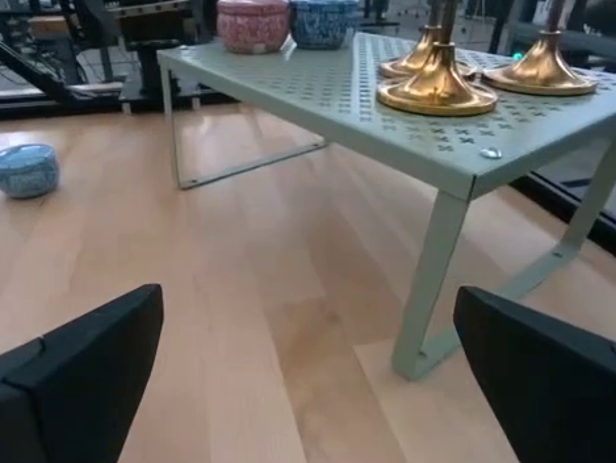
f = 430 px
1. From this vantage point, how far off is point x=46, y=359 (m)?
Estimated at 0.063 meters.
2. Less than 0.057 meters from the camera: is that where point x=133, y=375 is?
no
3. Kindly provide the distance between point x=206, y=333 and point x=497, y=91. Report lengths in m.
Straight line: 0.239 meters.
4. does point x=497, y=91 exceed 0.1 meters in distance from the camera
yes
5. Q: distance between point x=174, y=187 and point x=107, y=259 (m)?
Close to 0.131 meters.
